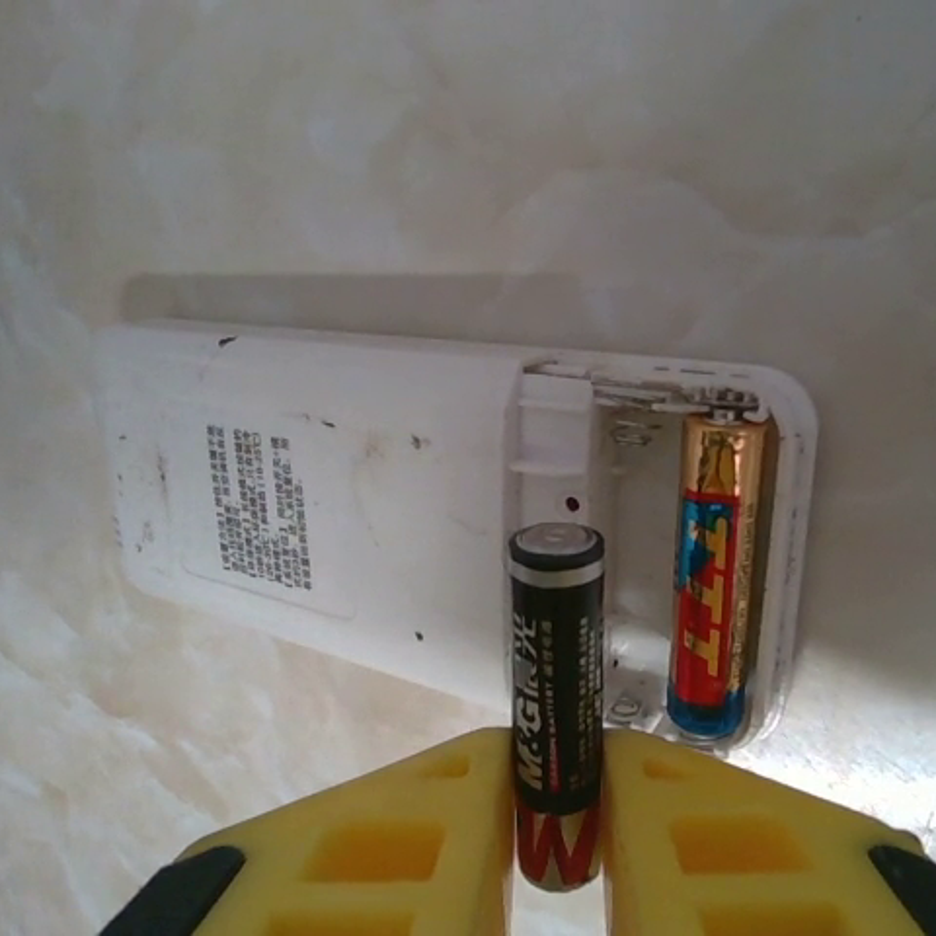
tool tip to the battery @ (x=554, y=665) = 0.02 m
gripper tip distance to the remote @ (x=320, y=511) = 0.05 m
